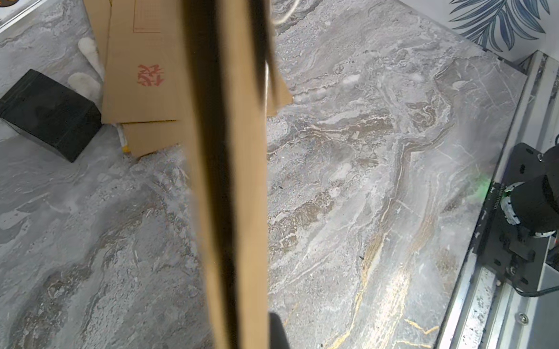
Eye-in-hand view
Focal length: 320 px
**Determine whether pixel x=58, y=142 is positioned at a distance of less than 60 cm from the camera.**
yes

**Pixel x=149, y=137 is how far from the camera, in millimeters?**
415

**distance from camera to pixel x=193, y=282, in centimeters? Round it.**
37

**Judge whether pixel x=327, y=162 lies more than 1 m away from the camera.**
no

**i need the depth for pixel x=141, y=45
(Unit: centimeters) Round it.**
46

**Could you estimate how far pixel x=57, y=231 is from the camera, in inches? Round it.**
14

